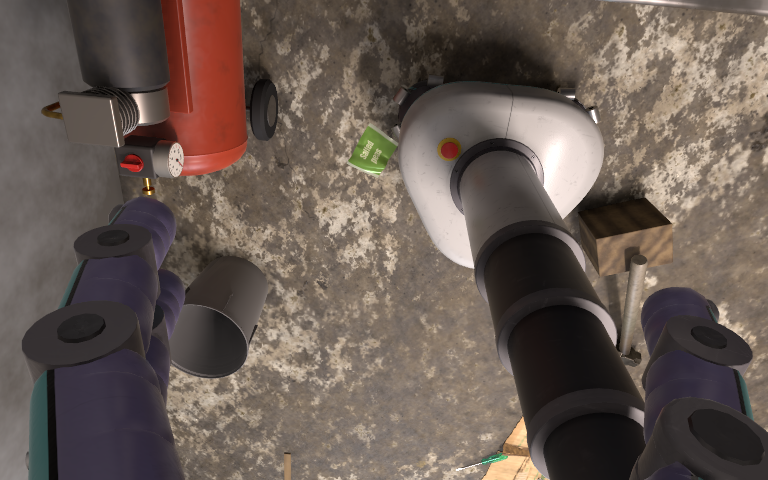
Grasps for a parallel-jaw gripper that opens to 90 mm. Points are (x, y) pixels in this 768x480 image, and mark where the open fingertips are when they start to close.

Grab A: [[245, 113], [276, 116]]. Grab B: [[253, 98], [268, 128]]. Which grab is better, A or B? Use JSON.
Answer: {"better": "A", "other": "too_narrow"}

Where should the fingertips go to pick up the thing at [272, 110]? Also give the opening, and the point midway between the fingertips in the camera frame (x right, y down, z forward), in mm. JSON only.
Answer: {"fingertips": [[244, 111], [277, 112]], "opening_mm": 77, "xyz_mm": [-279, -289, 1114]}

